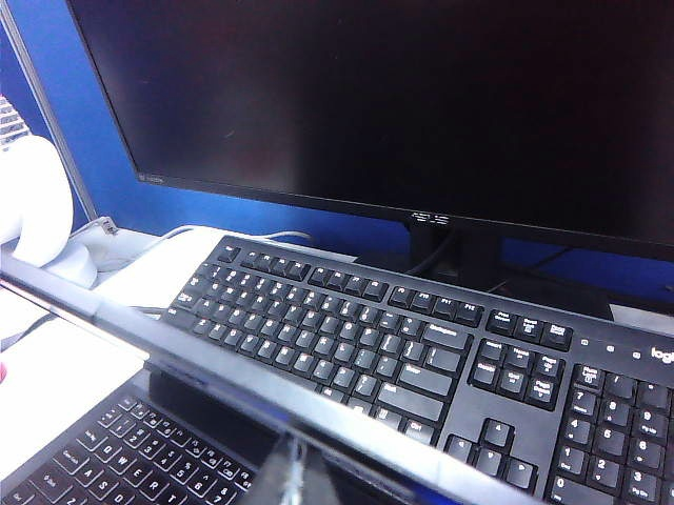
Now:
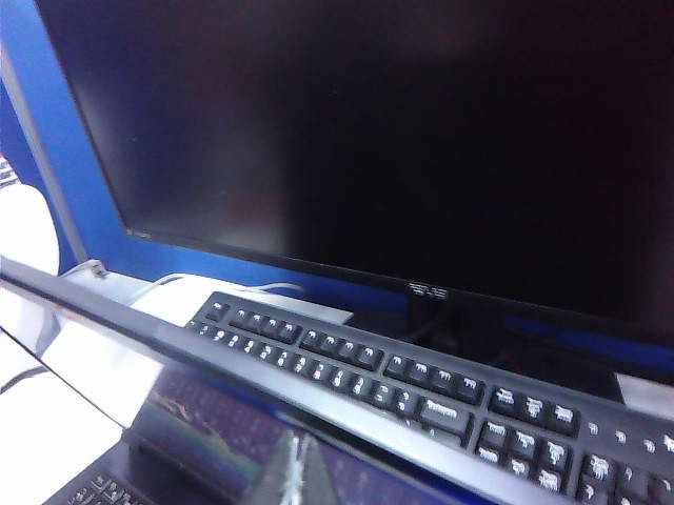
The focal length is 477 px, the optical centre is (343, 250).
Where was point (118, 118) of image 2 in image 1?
[128, 61]
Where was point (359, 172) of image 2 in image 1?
[364, 102]
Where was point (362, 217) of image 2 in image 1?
[367, 148]
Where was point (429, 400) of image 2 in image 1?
[430, 324]
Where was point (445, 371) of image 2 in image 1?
[447, 299]
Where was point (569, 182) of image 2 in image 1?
[562, 101]
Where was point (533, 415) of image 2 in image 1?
[528, 332]
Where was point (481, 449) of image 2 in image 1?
[479, 364]
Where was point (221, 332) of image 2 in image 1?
[233, 272]
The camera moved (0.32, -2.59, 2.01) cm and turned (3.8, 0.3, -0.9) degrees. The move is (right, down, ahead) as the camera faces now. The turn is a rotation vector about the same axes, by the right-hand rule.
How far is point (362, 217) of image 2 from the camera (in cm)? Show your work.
Same point in image 1: (367, 148)
Lens distortion: small
Without the rotation = (367, 148) rotated by (-3.8, -0.3, 0.9) degrees = (366, 181)
Parallax in y = 181 − 217 = -36 px
Pixels from centre = 181 − 250 = -69 px
Depth = (focal length × move down − pixels from centre × move ahead) ÷ parallax = (477 × (-2.59) − (-69) × 2.01) ÷ (-36) = (-1235.43 − (-138.69)) ÷ (-36) = -1096.74 ÷ (-36) = 30.5 cm
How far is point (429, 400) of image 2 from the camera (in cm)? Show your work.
Same point in image 1: (430, 324)
Lens distortion: small
Without the rotation = (430, 324) rotated by (-3.8, -0.3, 0.9) degrees = (427, 358)
Parallax in y = 358 − 400 = -42 px
Pixels from centre = 358 − 250 = 108 px
Depth = (focal length × move down − pixels from centre × move ahead) ÷ parallax = (477 × (-2.59) − 108 × 2.01) ÷ (-42) = (-1235.43 − 217.08) ÷ (-42) = -1452.51 ÷ (-42) = 34.6 cm
